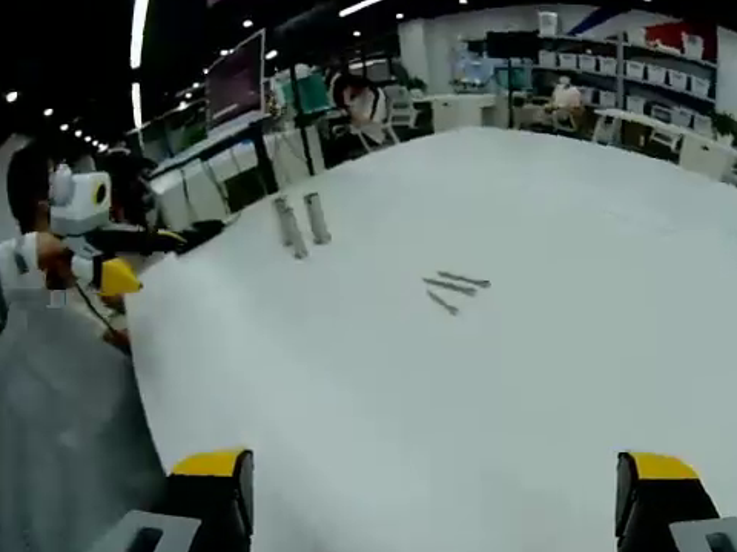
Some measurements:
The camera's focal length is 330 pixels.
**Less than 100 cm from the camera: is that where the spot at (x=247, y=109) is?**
yep

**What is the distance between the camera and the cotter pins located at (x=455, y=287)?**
27.9 cm

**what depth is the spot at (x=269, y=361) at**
24.3 cm

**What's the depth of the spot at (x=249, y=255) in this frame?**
39.1 cm

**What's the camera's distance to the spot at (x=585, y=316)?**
22.5 cm

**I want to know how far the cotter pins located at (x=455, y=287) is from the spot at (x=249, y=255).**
25.5 cm

